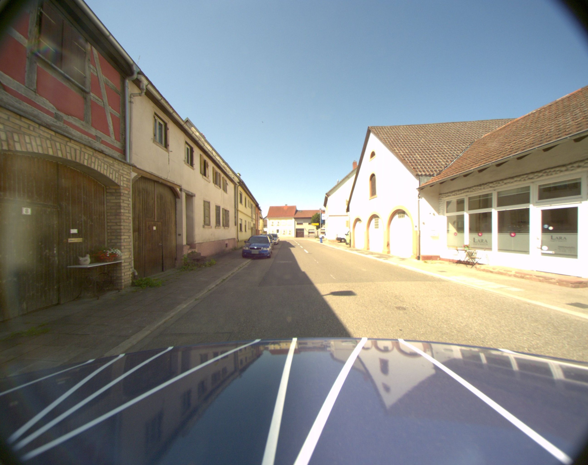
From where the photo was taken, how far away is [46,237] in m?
3.97

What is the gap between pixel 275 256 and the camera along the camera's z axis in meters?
15.2

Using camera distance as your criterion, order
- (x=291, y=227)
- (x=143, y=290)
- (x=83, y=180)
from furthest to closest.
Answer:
1. (x=291, y=227)
2. (x=143, y=290)
3. (x=83, y=180)

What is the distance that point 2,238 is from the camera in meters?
3.34

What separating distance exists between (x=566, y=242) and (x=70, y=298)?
13031 mm

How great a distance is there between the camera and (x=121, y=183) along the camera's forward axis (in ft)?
17.6

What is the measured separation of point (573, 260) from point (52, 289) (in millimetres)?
13062

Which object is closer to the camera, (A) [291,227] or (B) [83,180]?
(B) [83,180]

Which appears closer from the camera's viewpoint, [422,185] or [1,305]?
[1,305]

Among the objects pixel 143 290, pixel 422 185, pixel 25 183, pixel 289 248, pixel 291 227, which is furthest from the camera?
pixel 291 227

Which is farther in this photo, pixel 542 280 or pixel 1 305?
pixel 542 280

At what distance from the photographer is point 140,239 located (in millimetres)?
6688

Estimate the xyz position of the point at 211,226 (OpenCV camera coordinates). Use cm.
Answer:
(-519, -54, 1288)

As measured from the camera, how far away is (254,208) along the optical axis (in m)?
35.2

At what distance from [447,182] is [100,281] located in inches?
496

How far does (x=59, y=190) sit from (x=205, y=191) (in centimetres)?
787

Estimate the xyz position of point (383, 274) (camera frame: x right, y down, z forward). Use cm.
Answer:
(361, 161, 845)

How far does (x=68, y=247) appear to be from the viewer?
4368 millimetres

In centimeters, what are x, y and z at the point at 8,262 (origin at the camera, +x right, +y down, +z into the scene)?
(-475, 46, 342)

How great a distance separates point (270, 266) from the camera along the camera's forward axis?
35.1 feet

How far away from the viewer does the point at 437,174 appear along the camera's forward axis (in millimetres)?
10887

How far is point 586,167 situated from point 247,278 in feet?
35.0

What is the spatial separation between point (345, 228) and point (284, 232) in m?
41.7
